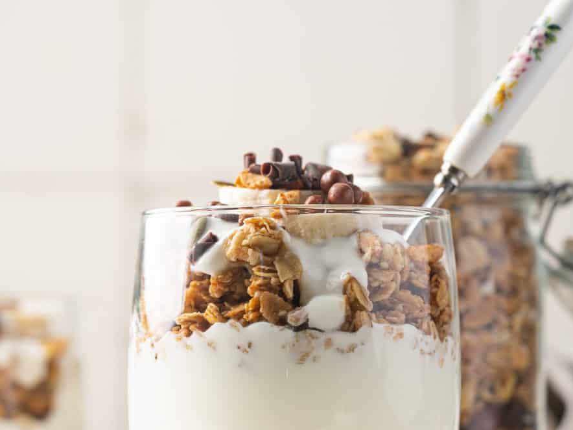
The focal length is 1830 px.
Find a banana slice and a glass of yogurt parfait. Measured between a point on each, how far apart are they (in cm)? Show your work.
Banana slice: at (327, 225), depth ≈ 48.3 cm
Glass of yogurt parfait: at (295, 362), depth ≈ 48.4 cm
Offset in the image plane ≈ 3.7 cm
Depth offset = 48.4 − 48.3 = 0.1 cm
Distance = √(offset in the image plane² + depth offset²) = √(3.7² + 0.1²) = 3.7 cm
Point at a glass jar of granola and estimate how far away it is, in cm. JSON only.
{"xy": [481, 307], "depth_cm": 60.5}
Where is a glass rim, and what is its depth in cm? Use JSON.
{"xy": [308, 209], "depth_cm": 48.3}
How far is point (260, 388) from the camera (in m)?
0.487
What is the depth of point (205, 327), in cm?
49.4
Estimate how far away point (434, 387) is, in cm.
50.6
